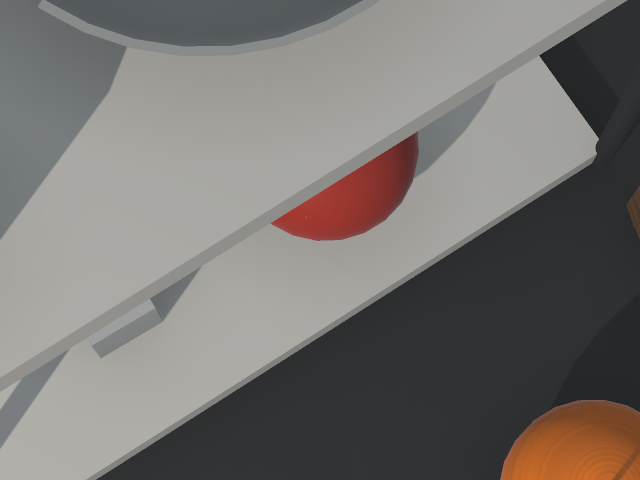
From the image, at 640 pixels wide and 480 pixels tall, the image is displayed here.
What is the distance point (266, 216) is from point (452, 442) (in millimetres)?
276

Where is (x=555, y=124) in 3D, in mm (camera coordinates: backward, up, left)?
(-768, 55, -111)

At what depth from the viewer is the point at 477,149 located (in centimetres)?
76.5

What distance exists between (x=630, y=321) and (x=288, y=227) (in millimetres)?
173

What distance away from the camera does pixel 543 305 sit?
76.3 cm

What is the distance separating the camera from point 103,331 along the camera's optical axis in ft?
2.334

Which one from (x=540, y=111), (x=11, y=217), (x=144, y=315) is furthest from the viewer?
(x=540, y=111)

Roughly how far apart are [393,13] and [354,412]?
0.927ft

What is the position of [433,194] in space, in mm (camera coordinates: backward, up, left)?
(-760, 21, -53)

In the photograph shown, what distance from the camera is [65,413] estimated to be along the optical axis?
73.6 cm

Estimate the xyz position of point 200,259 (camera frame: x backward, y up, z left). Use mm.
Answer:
(-502, -6, 37)

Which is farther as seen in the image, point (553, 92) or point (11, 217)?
point (553, 92)

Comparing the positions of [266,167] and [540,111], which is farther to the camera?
[540,111]

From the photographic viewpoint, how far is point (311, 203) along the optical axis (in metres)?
0.693

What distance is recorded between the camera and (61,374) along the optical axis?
29.13 inches

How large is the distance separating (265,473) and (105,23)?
317 mm

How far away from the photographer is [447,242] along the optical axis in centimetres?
75.4

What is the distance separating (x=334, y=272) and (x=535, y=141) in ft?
0.374

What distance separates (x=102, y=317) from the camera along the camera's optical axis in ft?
1.621

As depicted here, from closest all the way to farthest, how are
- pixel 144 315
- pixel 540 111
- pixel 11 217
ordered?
pixel 11 217, pixel 144 315, pixel 540 111

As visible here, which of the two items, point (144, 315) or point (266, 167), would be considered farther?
point (144, 315)

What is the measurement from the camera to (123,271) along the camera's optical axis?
0.493 meters
